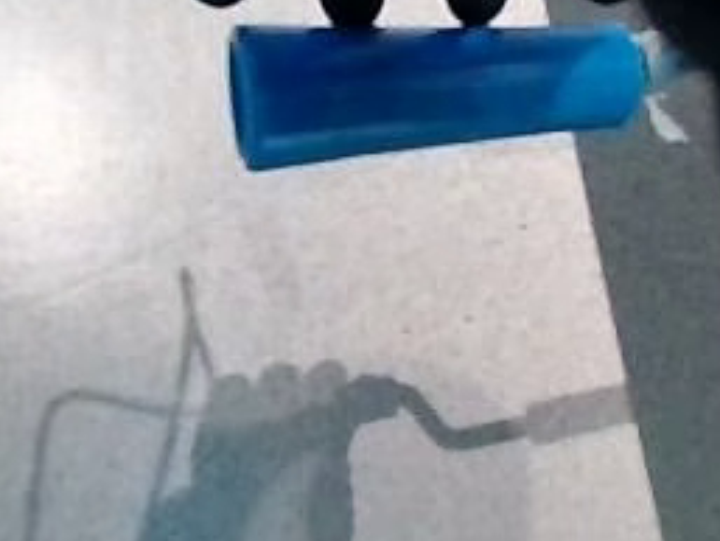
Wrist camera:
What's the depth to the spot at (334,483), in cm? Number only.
46.5
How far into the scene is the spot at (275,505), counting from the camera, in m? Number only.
0.457
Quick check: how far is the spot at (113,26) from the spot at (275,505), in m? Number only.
0.270
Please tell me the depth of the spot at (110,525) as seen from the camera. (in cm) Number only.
44.1
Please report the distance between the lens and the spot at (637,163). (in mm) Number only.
542
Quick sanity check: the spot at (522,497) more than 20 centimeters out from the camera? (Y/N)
Y
